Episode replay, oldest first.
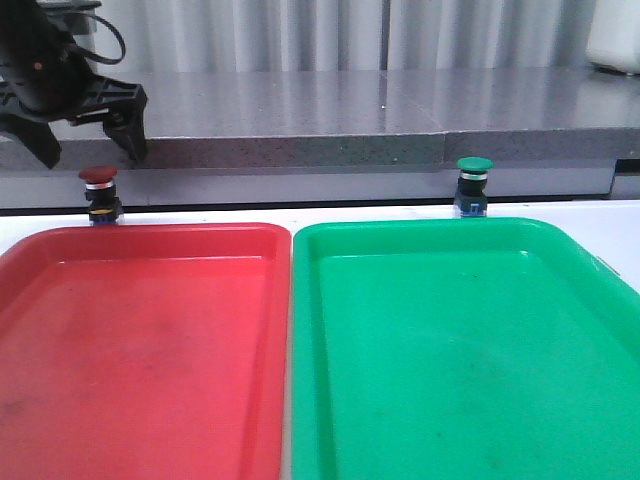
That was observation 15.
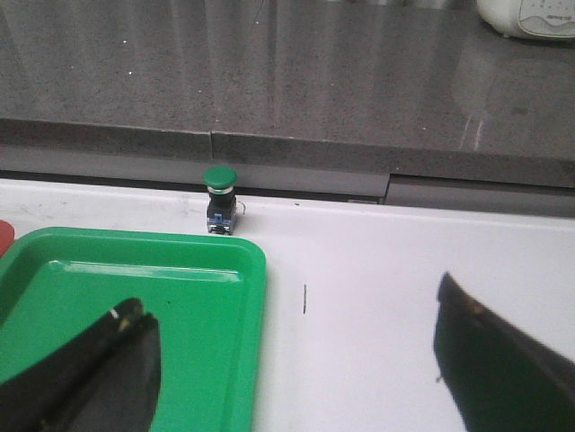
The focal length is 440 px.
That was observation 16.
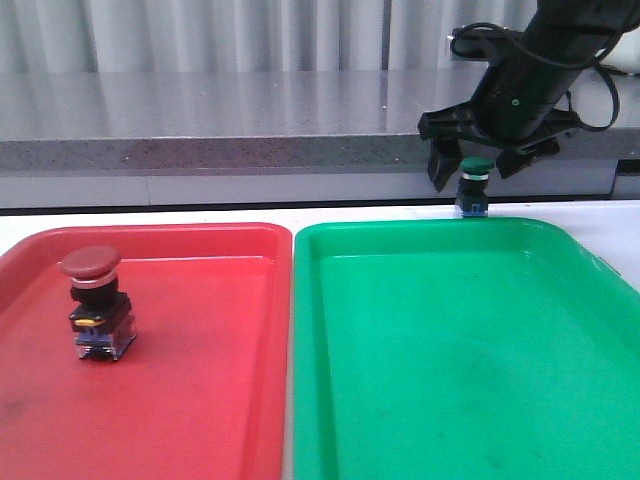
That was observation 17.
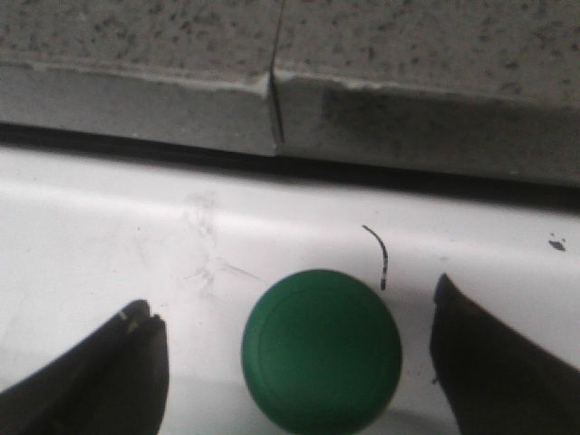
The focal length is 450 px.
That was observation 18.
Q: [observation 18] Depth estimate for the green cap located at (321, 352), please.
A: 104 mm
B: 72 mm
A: A
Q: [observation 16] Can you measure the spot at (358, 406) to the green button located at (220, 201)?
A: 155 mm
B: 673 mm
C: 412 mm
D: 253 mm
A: D
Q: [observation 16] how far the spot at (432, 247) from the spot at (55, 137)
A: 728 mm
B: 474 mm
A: B
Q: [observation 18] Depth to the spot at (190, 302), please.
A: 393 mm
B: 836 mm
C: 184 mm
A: C
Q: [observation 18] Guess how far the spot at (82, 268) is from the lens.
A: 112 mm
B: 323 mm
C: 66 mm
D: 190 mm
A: D
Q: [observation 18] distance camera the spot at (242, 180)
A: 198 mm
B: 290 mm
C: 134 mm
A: A
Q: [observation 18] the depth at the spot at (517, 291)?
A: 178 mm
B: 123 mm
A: A
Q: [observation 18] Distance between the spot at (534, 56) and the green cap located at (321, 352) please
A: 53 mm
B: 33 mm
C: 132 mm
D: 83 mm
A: D
